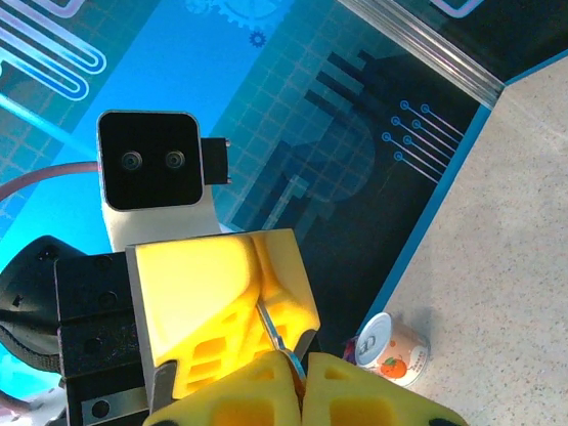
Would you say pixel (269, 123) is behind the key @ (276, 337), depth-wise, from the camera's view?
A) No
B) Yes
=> B
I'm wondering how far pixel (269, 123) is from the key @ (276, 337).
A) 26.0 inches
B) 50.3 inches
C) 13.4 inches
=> A
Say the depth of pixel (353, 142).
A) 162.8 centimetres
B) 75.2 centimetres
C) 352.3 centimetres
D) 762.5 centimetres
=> B
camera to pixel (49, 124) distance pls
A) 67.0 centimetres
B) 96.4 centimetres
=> A
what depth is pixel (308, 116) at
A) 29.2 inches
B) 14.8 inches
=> A
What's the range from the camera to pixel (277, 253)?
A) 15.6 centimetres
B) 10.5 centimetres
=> B
